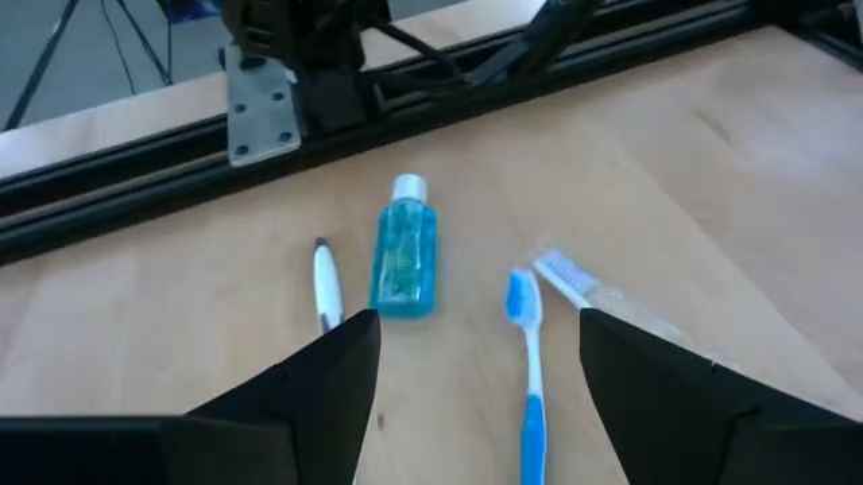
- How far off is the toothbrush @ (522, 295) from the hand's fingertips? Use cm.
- The toothbrush @ (522, 295) lies roughly 11.2 centimeters from the fingertips.
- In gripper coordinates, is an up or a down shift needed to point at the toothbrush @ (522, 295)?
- To aim directly at the toothbrush @ (522, 295), the end effector must shift, in its own frame, down.
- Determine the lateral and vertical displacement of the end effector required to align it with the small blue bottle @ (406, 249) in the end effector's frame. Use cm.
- The alignment correction needed for the small blue bottle @ (406, 249) in gripper coordinates is 2.6 centimeters to the left and 2.7 centimeters down.
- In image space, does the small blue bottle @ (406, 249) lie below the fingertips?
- No.
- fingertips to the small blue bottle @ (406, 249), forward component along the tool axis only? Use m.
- Depth-wise, along the approach, the small blue bottle @ (406, 249) lies in front of the fingers by 0.125 meters.
